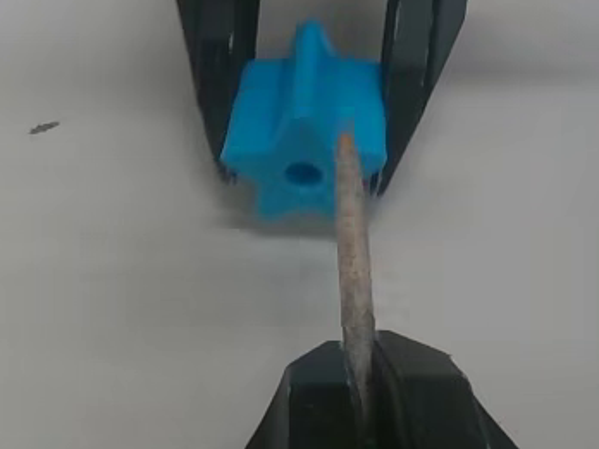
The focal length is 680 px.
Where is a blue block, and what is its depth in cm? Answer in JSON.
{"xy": [296, 102], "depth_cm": 13.4}
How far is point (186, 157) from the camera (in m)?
0.171
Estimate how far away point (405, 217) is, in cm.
16.2
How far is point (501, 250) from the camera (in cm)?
15.7
